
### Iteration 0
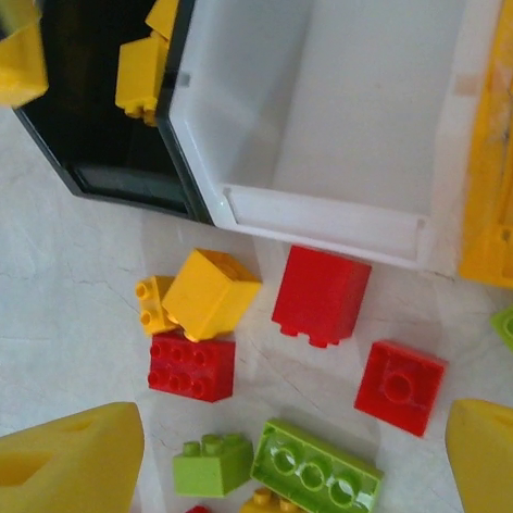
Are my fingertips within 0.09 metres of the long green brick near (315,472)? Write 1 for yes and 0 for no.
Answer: 0

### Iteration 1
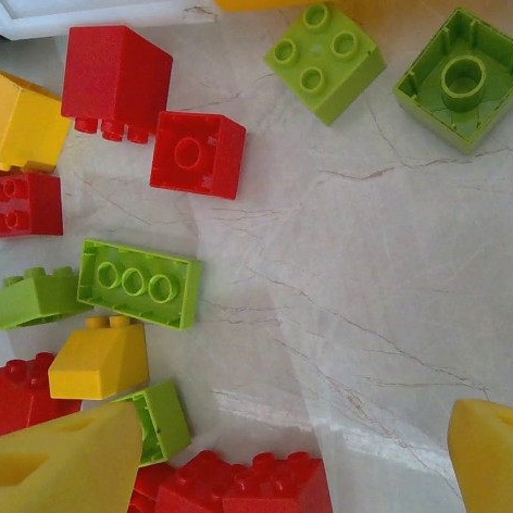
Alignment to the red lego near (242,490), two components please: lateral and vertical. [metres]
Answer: To point right at the red lego near (242,490), I need to shift 0.018 metres to the left and 0.078 metres down.
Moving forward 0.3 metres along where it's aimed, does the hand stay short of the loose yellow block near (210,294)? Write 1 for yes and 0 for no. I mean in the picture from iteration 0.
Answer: 0
